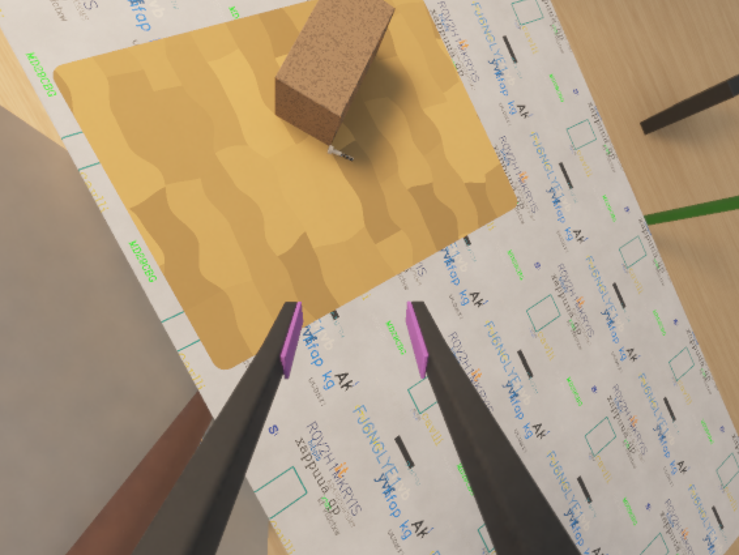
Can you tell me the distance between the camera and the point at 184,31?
0.990 feet

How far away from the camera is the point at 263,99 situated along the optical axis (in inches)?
12.72

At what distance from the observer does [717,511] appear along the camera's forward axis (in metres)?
0.51

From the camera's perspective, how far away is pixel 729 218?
190.3cm

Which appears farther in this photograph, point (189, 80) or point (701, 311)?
point (701, 311)

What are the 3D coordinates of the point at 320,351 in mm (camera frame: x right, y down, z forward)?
(-57, 82, 330)

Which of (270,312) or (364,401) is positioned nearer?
(270,312)

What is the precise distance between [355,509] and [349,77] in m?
0.45

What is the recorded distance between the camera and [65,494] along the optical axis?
1.299 ft

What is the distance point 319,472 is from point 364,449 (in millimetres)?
54

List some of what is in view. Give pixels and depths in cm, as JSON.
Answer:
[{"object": "bolt", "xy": [338, 153], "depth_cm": 34.0}, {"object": "box", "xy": [330, 58], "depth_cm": 28.5}]

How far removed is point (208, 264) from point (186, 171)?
0.322 feet

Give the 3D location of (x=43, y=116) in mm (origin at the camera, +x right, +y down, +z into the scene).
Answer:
(-1046, -512, 890)

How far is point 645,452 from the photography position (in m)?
0.47

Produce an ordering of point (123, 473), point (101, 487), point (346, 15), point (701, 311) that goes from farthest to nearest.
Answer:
point (701, 311) → point (123, 473) → point (101, 487) → point (346, 15)

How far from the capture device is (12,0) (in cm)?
25.7

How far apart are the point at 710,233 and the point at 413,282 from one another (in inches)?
95.75

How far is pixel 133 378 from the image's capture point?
0.67 m
